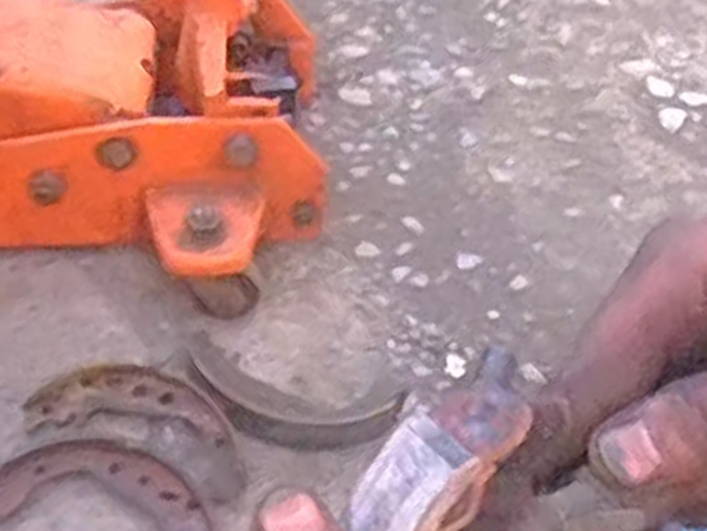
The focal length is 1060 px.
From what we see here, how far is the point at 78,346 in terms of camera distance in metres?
0.83

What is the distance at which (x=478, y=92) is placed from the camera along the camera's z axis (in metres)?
1.06

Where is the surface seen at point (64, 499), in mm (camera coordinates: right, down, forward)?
(-204, 165, 738)

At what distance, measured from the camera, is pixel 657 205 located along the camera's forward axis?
0.99 meters

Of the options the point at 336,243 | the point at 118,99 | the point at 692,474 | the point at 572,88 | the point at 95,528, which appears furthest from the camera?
the point at 572,88

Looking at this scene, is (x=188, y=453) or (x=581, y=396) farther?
(x=188, y=453)

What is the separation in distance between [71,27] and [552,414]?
69.2 cm

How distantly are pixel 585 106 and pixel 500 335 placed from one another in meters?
0.30

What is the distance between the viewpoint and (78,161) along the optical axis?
2.652 ft

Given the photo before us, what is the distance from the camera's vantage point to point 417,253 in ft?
3.06

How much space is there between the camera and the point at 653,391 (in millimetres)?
267

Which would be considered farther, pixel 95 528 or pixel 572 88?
pixel 572 88

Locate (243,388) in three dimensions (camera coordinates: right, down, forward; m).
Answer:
(-0.082, 0.092, 0.785)

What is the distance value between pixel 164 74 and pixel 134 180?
134 mm

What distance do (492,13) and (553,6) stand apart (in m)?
0.07

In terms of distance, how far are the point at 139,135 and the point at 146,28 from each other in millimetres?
130

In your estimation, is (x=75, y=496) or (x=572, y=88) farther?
(x=572, y=88)

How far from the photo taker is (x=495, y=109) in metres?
1.05

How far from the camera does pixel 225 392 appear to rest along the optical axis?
77.5cm

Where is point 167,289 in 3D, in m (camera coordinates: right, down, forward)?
(-0.154, 0.020, 0.869)

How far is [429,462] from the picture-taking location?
23.5 centimetres

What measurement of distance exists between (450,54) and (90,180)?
1.454 feet

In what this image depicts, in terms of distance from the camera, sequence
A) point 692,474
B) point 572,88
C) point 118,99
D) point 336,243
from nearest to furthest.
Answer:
1. point 692,474
2. point 118,99
3. point 336,243
4. point 572,88
